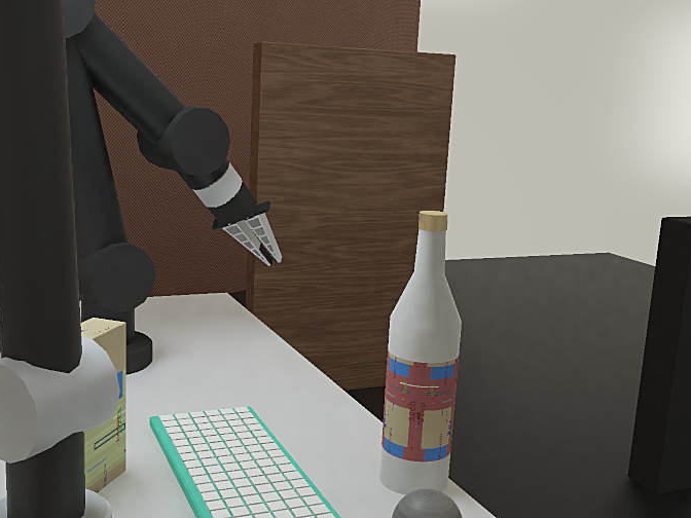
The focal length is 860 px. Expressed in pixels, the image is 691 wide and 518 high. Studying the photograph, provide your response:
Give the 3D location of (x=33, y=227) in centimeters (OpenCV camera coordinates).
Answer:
(-25.3, -2.5, 69.4)

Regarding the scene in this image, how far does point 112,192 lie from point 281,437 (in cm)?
42.2

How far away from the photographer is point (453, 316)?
2.950 feet

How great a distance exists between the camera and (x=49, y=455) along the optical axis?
73.3cm

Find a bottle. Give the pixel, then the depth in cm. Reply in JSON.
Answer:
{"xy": [422, 370], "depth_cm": 89.3}

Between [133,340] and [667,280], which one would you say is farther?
[667,280]

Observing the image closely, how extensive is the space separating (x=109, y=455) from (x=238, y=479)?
0.453 ft

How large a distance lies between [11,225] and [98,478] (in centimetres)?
31.9

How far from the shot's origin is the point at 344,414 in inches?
44.61

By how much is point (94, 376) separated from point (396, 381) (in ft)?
1.042

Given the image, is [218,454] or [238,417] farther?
[238,417]

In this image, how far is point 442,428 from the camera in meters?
0.914

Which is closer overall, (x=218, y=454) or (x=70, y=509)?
(x=70, y=509)

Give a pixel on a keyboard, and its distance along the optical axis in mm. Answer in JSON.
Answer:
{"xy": [235, 467], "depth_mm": 928}

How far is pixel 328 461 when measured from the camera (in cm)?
99.2

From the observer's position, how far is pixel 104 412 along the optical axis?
2.512ft

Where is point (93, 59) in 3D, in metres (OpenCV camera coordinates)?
(-0.336, -0.266, 1.140)

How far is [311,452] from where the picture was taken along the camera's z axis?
101.3 cm

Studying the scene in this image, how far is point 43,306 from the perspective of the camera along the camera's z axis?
70.8 centimetres
